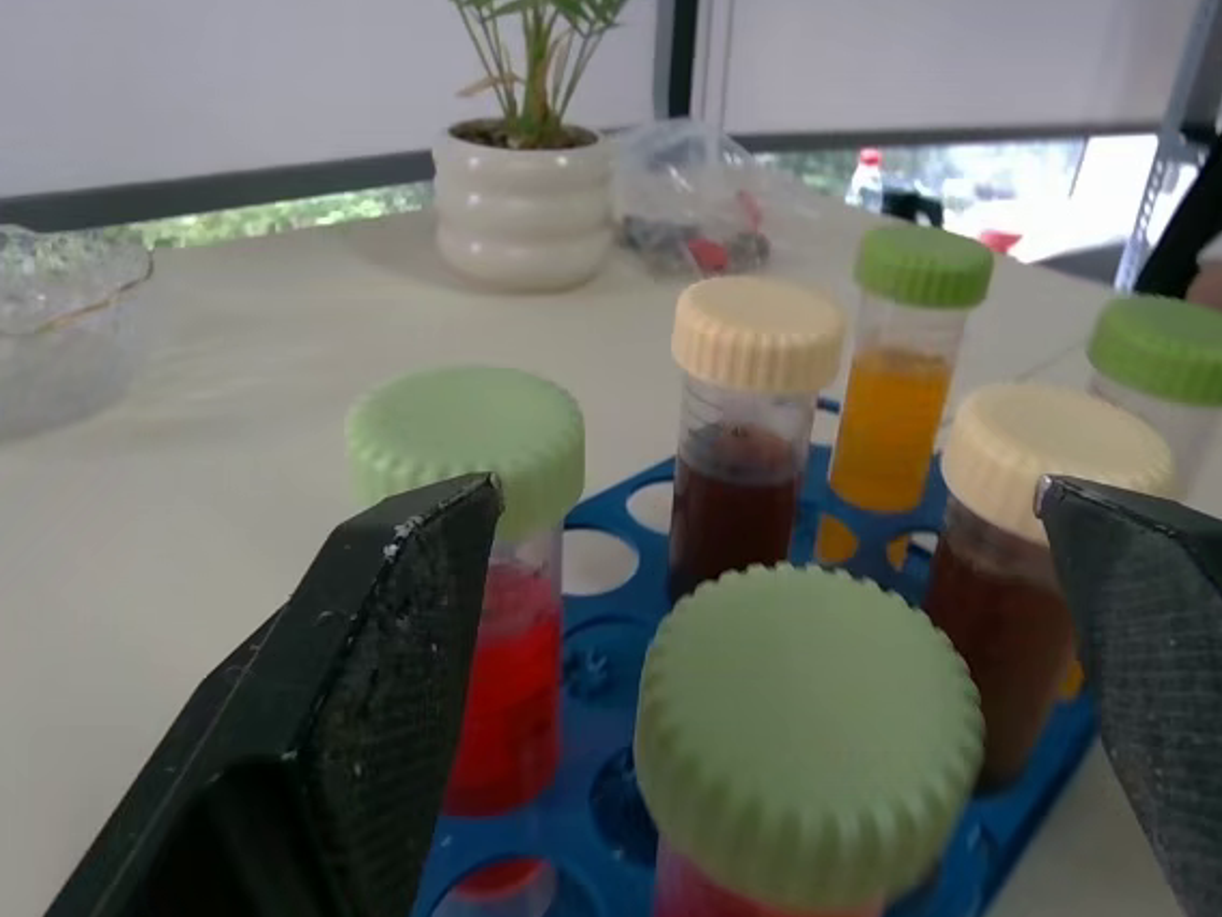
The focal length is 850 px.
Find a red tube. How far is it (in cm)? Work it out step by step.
Pixel: (807, 771)
Edges: (635, 757), (982, 757)
Apparent size = 982 - 635 = 347 px
Physical size ≈ 3.8 cm
Distance from the camera = focal length * physical size / apparent size = 850 * 3.8 / 347 = 9.3 cm
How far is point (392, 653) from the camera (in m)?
0.070
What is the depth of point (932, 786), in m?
0.086
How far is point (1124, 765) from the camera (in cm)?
8.4
